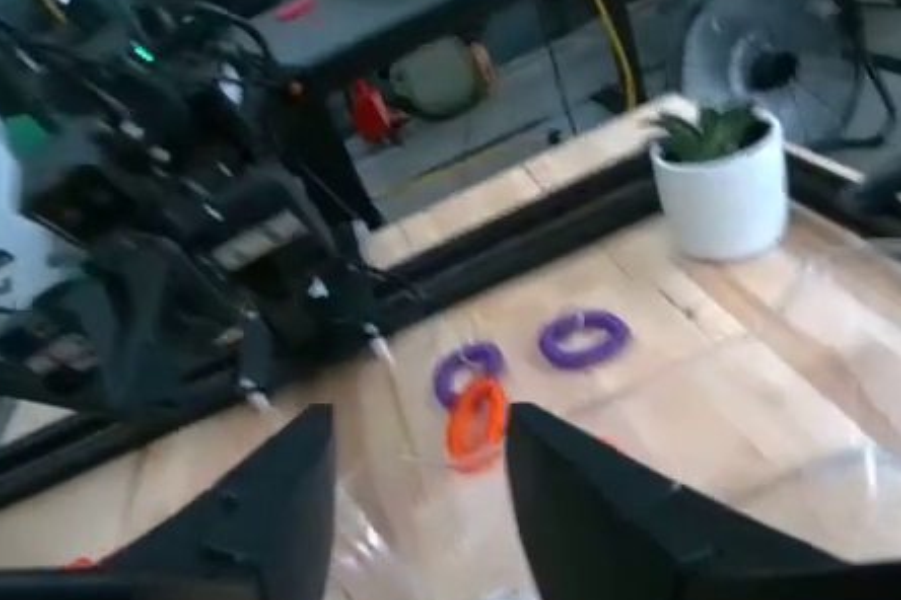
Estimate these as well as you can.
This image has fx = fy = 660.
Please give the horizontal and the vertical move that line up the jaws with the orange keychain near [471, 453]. About 53 mm to the right and 161 mm down.
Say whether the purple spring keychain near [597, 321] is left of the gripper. No
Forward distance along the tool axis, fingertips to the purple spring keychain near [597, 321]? Around 319 mm forward.
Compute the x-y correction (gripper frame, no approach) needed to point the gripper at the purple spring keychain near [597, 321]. In the end effector's frame, pointing the fingers straight at the purple spring keychain near [597, 321] calls for a shift of 145 mm to the right and 102 mm down.
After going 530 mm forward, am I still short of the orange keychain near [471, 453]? No
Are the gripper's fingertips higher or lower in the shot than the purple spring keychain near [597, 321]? In the shot, the gripper's fingertips appear lower than the purple spring keychain near [597, 321].
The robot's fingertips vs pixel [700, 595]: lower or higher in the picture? The robot's fingertips are higher in the picture.
